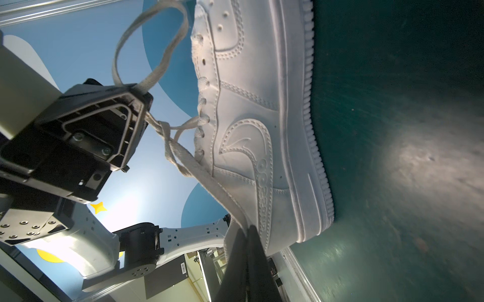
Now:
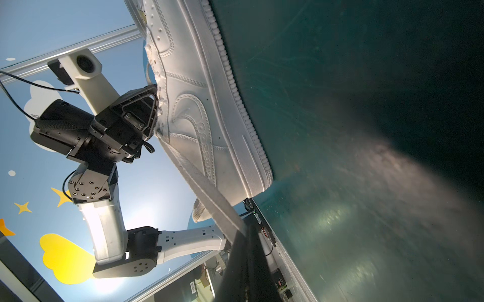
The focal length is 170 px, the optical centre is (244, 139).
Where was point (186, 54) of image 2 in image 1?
[261, 59]
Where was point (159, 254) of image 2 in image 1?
[160, 256]
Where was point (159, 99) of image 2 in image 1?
[201, 116]
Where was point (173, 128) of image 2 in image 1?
[221, 161]
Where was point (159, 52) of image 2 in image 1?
[217, 50]
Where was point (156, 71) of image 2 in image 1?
[202, 76]
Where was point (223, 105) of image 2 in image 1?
[292, 133]
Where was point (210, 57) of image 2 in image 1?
[293, 66]
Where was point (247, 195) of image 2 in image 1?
[298, 242]
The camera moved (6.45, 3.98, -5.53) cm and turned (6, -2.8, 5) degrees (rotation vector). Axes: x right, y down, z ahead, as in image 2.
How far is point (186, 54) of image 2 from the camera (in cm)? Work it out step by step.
Same point in image 1: (261, 59)
Lens distortion: small, but non-square pixels can throw off triangulation
Depth ≈ 15.7 cm
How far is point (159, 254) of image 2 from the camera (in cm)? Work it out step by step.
Same point in image 1: (160, 256)
Lens distortion: small, but non-square pixels can throw off triangulation
Depth ≈ 44.0 cm
